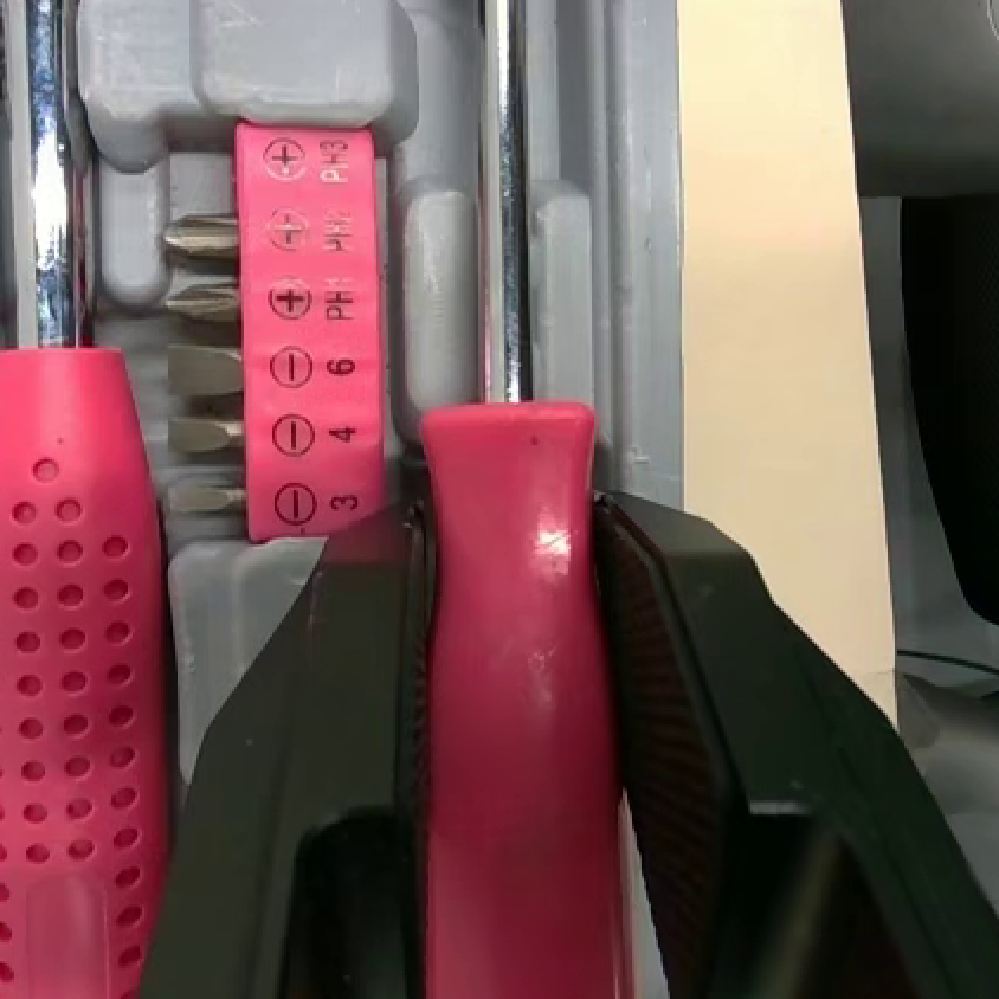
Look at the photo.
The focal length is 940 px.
Let's figure out how wide the pink bit holder is. Reply in plain English.
=> Approximately 1.7 centimeters.
What is the maximum extent of the pink bit holder? Reply in plain English.
=> About 4.9 centimeters.
What's the z-distance of the pink bit holder from the camera? Reply in plain English.
=> It's 10.9 centimeters away.
